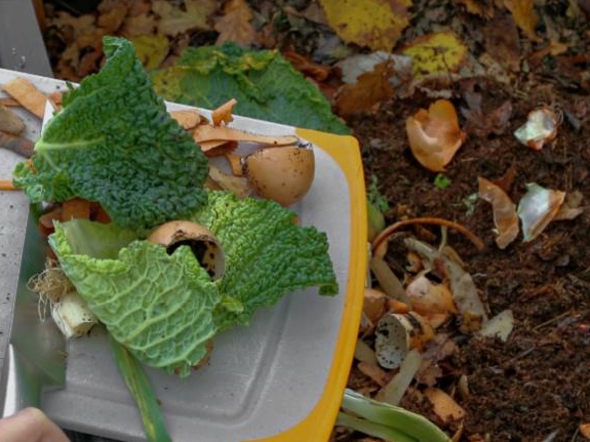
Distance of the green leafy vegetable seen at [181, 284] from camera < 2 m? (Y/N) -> Y
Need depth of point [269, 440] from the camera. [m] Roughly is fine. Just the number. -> 0.87
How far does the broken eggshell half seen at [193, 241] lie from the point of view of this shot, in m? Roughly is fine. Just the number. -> 0.88
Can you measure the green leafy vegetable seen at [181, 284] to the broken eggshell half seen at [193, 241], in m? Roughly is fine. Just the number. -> 0.04
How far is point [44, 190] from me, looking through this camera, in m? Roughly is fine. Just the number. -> 0.89
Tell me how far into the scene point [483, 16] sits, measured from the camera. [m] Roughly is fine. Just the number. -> 1.24
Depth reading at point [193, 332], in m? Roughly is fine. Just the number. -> 0.86
